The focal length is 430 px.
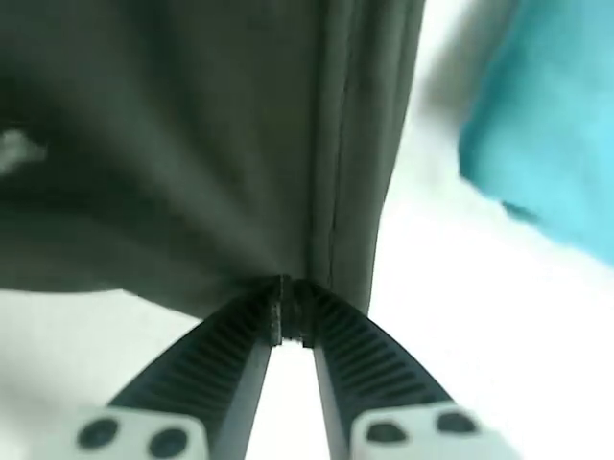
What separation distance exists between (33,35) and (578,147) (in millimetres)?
142

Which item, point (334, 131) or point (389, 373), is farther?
point (334, 131)

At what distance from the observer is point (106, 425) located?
73 mm

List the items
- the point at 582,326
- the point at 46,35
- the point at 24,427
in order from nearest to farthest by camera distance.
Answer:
1. the point at 46,35
2. the point at 582,326
3. the point at 24,427

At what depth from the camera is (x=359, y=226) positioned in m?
0.14

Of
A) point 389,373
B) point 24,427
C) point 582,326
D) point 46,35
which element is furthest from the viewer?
point 24,427

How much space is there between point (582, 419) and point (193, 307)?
6.36 inches

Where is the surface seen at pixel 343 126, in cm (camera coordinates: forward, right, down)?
(12.2, 0.8, -2.9)

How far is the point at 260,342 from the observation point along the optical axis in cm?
10.9

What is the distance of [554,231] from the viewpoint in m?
0.11

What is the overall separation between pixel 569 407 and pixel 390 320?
0.08 meters

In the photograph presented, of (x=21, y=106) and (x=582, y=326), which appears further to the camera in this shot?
(x=582, y=326)

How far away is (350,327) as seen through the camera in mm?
109

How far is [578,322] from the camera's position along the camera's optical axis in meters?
0.15

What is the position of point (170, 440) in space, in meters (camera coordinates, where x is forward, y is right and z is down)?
(0.071, -0.024, 0.034)

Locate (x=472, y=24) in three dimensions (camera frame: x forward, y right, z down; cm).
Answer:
(11.4, 4.1, -5.4)

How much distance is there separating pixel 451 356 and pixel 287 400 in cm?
6.9

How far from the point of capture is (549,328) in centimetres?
15.6

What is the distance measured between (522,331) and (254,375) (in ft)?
0.34

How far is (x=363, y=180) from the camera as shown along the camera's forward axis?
12.9cm

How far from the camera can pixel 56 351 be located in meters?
0.18

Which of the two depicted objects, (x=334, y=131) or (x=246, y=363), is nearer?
(x=246, y=363)

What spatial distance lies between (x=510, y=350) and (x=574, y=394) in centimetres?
3.6
